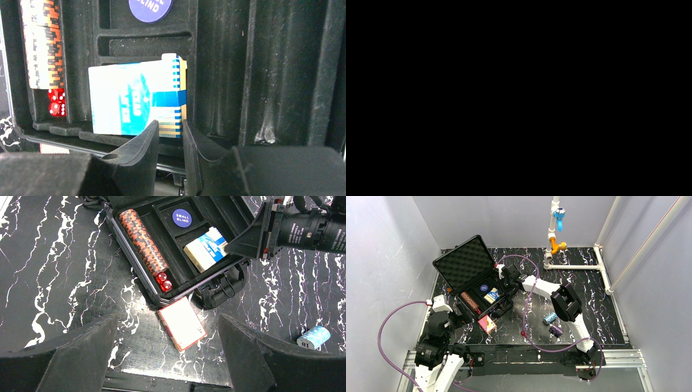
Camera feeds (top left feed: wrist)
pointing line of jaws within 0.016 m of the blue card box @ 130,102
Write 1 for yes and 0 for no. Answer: 0
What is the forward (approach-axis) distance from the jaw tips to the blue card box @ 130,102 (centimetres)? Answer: 1.7
